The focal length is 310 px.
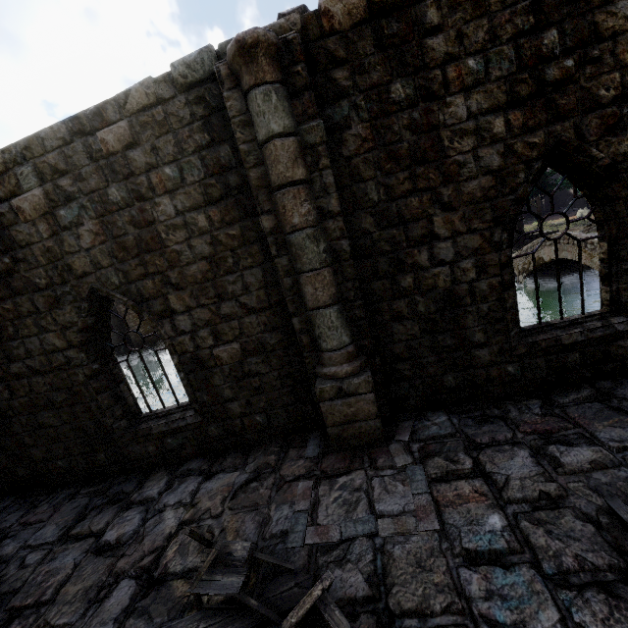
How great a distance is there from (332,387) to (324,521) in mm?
1961

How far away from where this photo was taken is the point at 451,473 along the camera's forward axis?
467 cm

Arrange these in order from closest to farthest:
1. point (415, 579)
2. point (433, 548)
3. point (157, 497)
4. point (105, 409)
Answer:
1. point (415, 579)
2. point (433, 548)
3. point (157, 497)
4. point (105, 409)

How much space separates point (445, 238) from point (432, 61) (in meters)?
2.60

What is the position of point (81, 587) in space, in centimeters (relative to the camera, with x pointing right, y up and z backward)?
(-350, -413, -474)

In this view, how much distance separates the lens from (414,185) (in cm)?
513

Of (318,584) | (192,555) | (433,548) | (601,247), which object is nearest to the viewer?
(318,584)

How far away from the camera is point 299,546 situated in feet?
13.9

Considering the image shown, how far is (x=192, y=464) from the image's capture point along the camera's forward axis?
269 inches

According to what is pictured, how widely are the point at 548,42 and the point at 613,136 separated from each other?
168 cm

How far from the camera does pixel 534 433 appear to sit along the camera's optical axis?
16.3 ft

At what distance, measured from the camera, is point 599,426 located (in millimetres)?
4750

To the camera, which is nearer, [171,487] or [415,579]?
[415,579]

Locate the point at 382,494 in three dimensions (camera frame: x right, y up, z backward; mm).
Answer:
(1011, -2670, -4656)

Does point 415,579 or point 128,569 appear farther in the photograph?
point 128,569

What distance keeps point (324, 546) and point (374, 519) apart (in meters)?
0.75

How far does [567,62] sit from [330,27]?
3.43 meters

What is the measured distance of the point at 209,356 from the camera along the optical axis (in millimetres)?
6305

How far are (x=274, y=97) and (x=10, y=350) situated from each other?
291 inches

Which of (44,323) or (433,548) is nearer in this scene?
(433,548)

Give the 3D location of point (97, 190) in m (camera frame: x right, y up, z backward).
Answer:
(-3.80, 2.16, -5.52)

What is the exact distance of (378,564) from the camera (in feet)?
12.3

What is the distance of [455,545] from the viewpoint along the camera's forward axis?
3717mm
